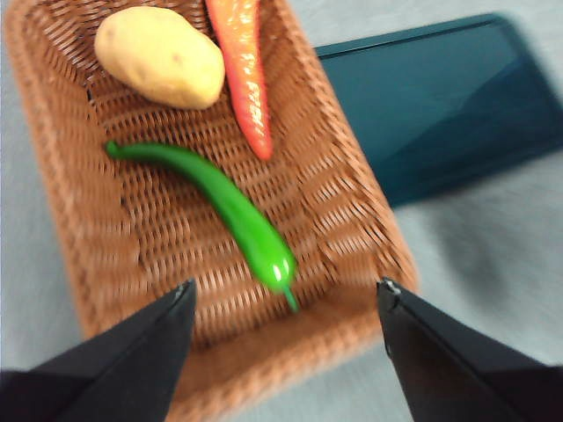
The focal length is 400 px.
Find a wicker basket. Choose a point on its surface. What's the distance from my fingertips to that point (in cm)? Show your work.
Where the fingertips would meet: at (287, 292), depth ≈ 13.3 cm
Wicker basket: at (352, 221), depth ≈ 28.4 cm
Forward = object depth - fingertip depth = 28.4 - 13.3 = 15.1 cm
Right of the fingertips ≈ 4.6 cm
Down from the fingertips ≈ -2.0 cm
Straight-line distance = √(forward² + right² + down²) = √(15.1² + 4.6² + (-2.0)²) = 15.9 cm
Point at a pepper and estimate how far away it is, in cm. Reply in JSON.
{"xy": [224, 207], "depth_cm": 27.9}
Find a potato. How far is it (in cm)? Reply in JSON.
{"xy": [160, 56], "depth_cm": 27.2}
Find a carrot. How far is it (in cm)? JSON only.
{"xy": [246, 80], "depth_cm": 30.2}
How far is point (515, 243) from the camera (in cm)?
35.4
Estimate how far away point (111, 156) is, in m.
0.29
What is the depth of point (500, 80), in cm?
41.0
